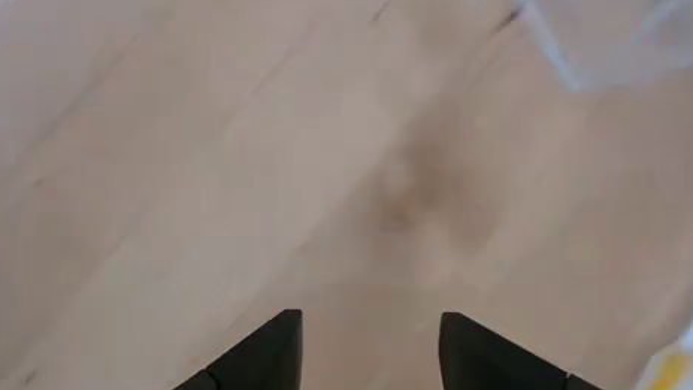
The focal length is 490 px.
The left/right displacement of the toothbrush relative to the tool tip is 105 mm to the right.
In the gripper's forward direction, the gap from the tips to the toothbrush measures 38 mm.
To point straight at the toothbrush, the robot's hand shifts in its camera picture down.
